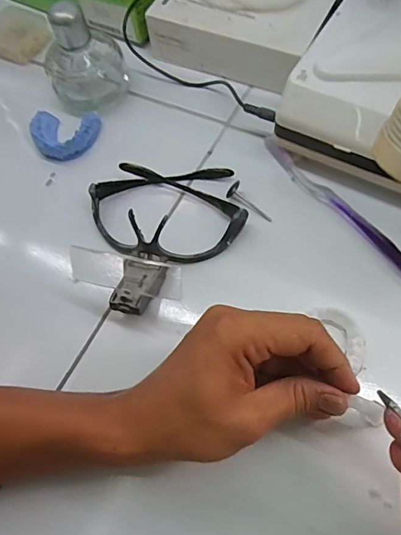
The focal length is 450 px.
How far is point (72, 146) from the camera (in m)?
0.413
